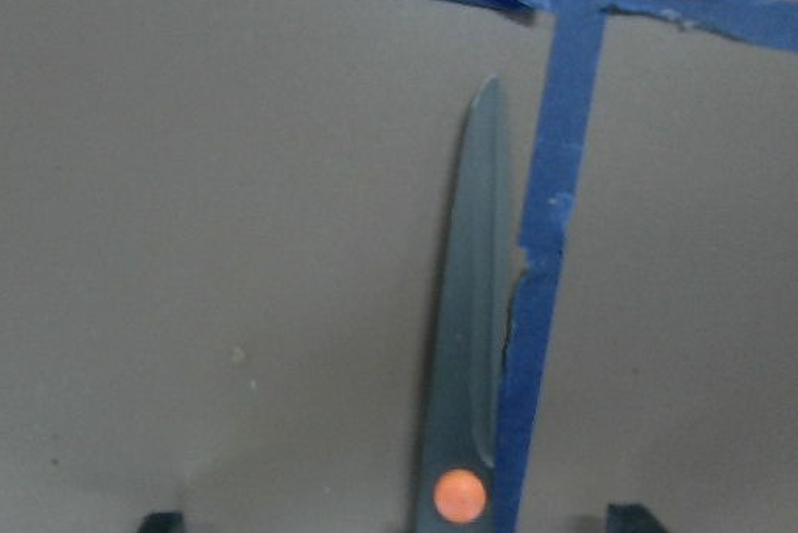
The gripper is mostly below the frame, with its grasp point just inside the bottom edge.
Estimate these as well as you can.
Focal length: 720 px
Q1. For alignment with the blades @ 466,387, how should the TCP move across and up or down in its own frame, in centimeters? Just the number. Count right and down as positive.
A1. [1.4, -3.5]

